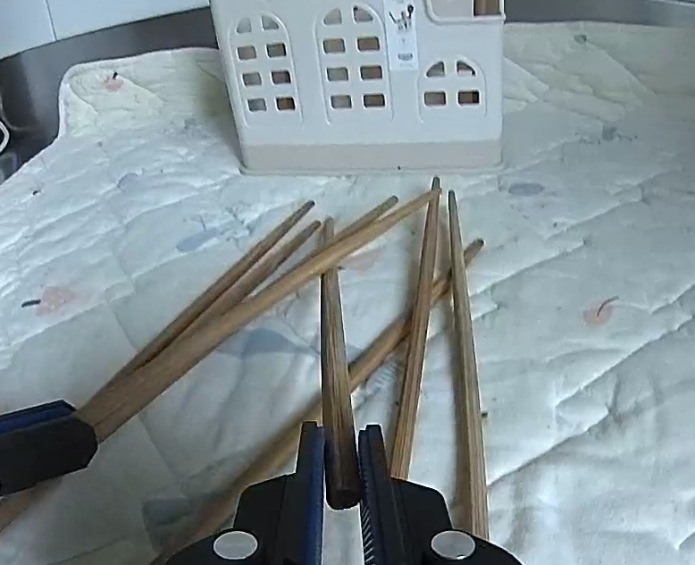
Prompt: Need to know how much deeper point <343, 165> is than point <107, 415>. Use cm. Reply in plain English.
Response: Measured from the camera, point <343, 165> sits behind point <107, 415> by 16.6 cm.

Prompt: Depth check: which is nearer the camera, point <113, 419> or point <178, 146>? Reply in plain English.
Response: Measured from the camera, the closer of point <113, 419> and point <178, 146> is point <113, 419>.

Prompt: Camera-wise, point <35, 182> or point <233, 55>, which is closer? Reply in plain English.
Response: Weighing point <35, 182> against point <233, 55> for camera distance, the nearer is point <233, 55>.

